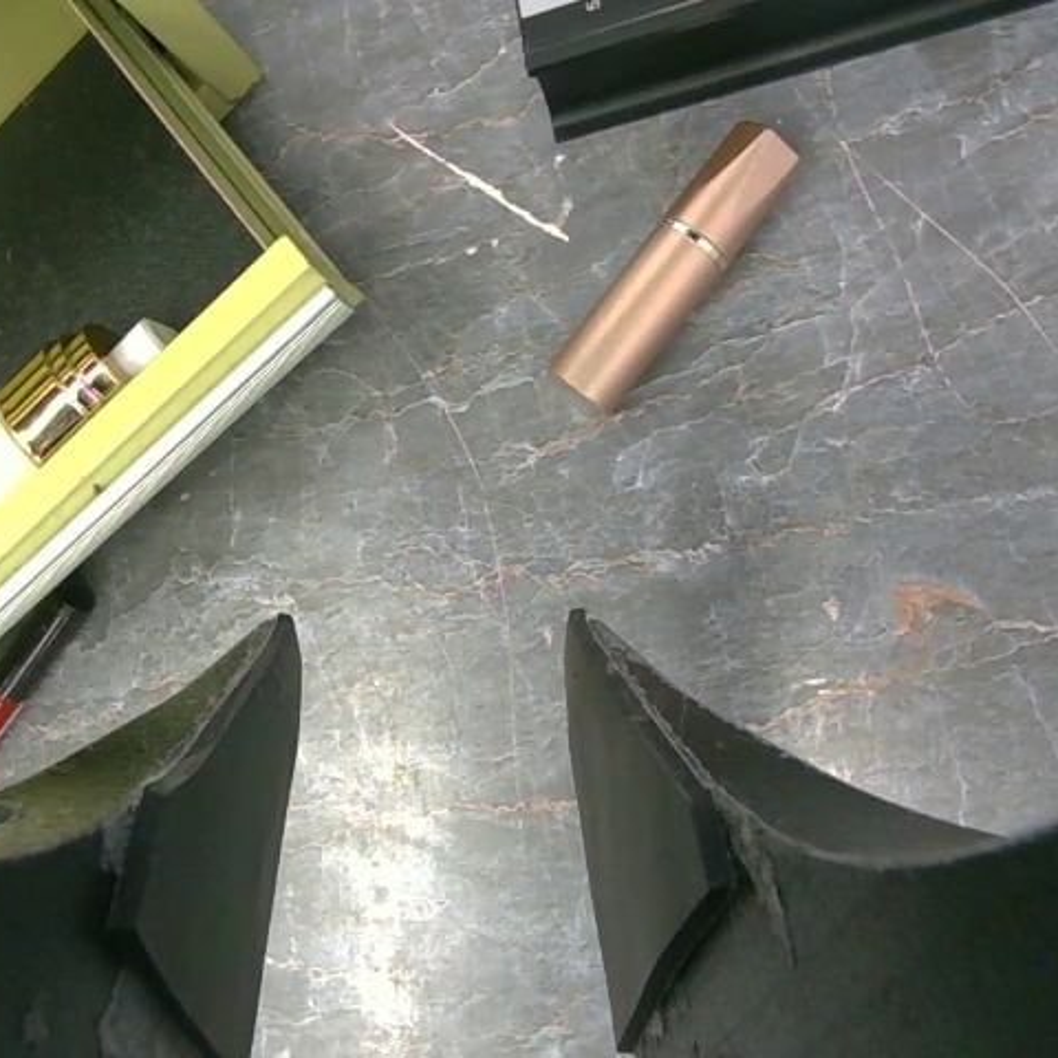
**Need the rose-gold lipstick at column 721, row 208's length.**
~7.8 centimeters

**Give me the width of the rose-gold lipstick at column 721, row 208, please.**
~2.0 centimeters

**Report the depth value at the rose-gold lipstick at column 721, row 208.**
~23.5 centimeters

